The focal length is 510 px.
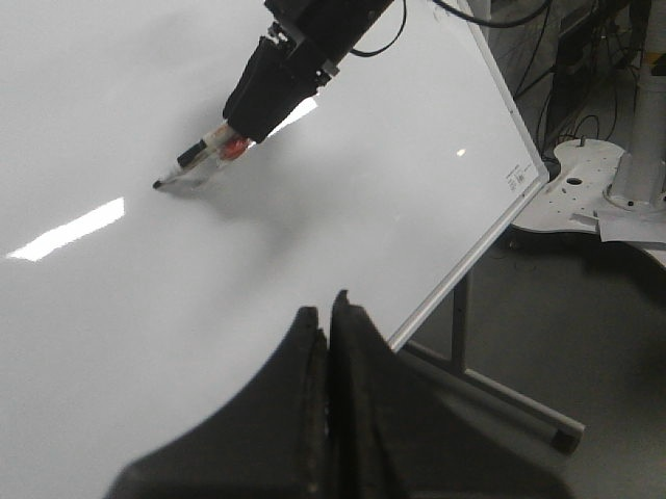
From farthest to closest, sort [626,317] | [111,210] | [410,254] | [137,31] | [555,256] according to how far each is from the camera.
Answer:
[555,256]
[626,317]
[410,254]
[137,31]
[111,210]

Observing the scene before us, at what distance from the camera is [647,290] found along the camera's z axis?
1.581 metres

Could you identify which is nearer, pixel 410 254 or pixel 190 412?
pixel 190 412

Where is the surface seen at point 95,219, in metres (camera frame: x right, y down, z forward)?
(-0.185, -0.005, 0.399)

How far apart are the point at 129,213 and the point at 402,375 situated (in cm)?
36.4

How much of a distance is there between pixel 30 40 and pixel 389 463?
0.435m

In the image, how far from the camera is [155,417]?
40.1 cm

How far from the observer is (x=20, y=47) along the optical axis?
15.23 inches

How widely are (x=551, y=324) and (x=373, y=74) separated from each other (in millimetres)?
1181

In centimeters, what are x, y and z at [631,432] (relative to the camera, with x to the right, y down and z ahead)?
(70.0, 48.7, 121.0)

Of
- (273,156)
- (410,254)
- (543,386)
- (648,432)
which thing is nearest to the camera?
(273,156)

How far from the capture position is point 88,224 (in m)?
0.396

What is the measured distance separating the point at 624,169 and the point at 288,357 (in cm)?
193.2

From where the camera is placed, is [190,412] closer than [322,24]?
No

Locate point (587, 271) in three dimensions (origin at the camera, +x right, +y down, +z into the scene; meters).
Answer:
(0.828, 0.148, 1.680)

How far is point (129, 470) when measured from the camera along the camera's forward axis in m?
0.065

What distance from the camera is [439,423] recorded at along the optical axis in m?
0.083

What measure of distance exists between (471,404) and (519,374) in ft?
0.556

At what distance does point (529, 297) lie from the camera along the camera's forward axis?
1.613 metres

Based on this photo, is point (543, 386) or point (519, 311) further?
point (519, 311)

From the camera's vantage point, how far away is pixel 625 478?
1123 millimetres

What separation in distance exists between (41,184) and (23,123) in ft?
0.155

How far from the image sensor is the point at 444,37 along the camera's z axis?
2.304ft
